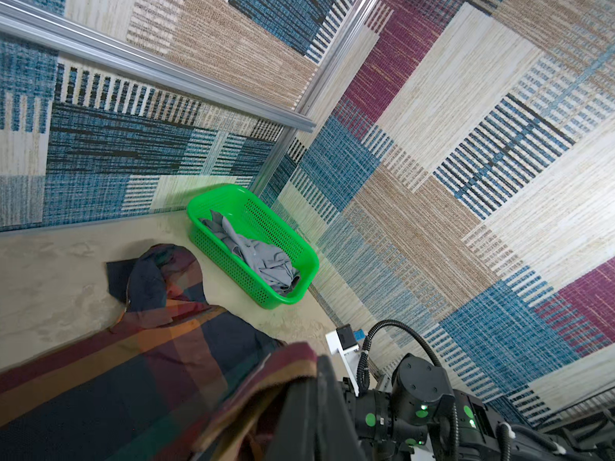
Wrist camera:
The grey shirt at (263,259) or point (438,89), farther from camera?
The grey shirt at (263,259).

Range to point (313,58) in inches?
27.5 in.

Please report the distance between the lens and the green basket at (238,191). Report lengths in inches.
33.1 in.

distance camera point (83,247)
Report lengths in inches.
21.5 in.

